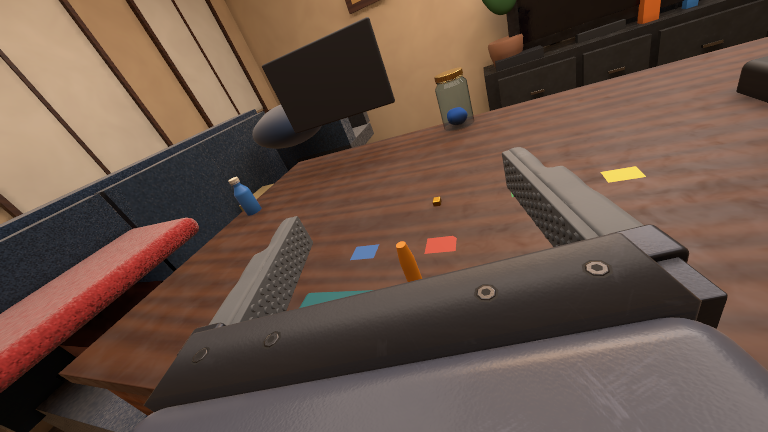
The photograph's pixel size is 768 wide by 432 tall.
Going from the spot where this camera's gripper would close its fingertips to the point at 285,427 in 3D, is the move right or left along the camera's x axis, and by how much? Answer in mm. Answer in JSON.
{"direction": "left", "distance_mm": 24}

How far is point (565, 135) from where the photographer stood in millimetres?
588

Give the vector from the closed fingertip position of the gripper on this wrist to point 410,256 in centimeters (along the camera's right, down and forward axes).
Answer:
(1.8, 4.7, 12.8)

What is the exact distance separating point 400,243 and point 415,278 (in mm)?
41

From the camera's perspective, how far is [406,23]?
274.3 centimetres

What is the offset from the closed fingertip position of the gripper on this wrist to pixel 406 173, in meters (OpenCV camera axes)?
(0.047, -0.095, 0.547)

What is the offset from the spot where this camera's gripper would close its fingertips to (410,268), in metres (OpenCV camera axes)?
(0.019, 0.060, 0.131)

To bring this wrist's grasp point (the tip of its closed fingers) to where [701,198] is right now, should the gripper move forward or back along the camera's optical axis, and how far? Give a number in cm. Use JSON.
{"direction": "forward", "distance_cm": 18.7}

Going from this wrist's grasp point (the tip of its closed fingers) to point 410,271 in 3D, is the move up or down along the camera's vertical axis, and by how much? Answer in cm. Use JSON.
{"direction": "down", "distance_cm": 6.3}

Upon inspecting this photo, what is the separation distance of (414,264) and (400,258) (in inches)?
0.64

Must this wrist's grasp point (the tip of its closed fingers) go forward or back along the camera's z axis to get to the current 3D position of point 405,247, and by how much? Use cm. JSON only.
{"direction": "forward", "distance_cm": 12.3}

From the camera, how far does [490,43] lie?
8.125 ft

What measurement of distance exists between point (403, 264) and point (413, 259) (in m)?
0.011

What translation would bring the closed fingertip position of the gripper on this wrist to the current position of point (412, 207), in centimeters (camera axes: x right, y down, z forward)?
(4.7, -0.9, 40.1)

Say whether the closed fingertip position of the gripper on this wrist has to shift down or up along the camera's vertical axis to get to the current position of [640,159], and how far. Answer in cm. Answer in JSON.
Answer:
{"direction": "up", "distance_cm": 7.9}

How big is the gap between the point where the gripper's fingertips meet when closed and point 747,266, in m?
0.344

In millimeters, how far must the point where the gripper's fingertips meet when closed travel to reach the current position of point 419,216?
371

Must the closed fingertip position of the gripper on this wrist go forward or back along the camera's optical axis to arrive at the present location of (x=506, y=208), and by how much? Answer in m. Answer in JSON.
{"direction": "forward", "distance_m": 0.299}

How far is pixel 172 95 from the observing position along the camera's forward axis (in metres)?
2.401

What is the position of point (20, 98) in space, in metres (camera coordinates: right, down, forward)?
(-2.030, -0.656, 1.617)
